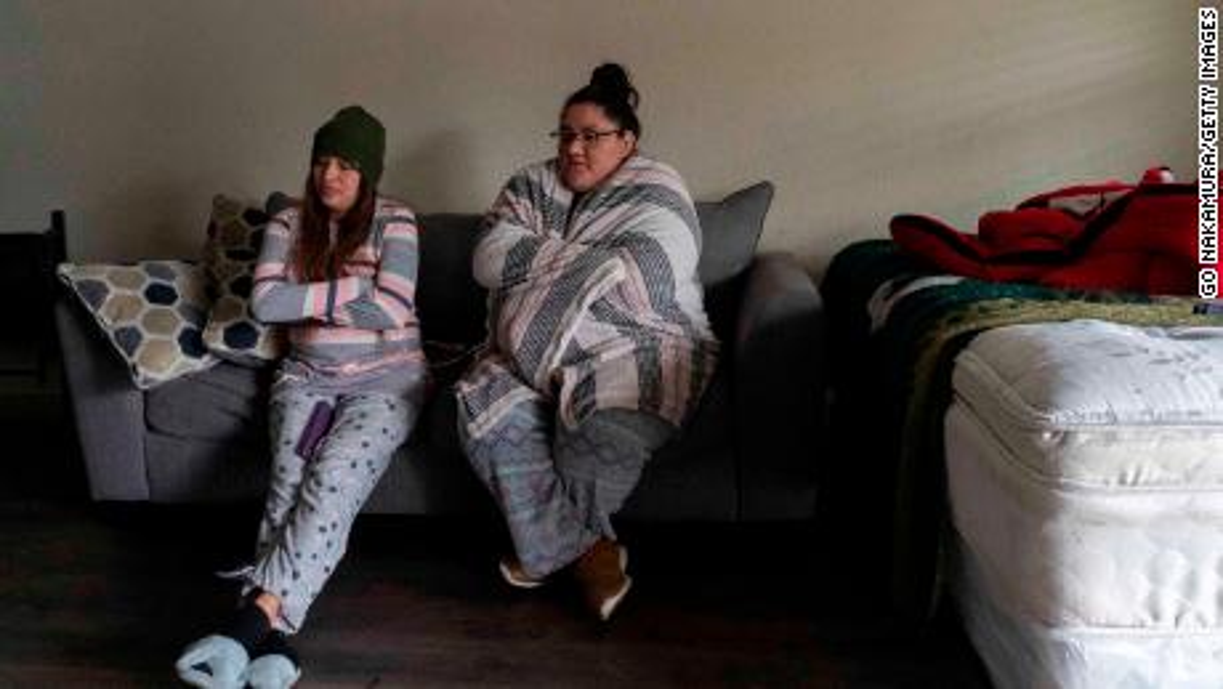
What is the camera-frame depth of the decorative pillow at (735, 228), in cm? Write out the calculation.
Edge pixels: (770, 181), (705, 287)
Real span parallel to the image plane ≈ 29.3 cm
Span in the image = √((770 − 705)² + (287 − 181)²) = 124 px
Focal length ≈ 970 px
Distance = focal length × real span / span in the image = 970 × 29.3 / 124 = 229.2 cm
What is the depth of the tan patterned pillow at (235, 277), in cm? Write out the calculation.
Edge pixels: (269, 194), (258, 366)
Real span parallel to the image plane ≈ 38.5 cm
Span in the image = √((269 − 258)² + (366 − 194)²) = 172 px
Distance = focal length × real span / span in the image = 970 × 38.5 / 172 = 217.1 cm
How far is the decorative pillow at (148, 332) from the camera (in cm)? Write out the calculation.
Edge pixels: (57, 275), (202, 275)
Real span parallel to the image plane ≈ 30.5 cm
Span in the image = 202 − 57 = 145 px
Distance = focal length × real span / span in the image = 970 × 30.5 / 145 = 204.0 cm
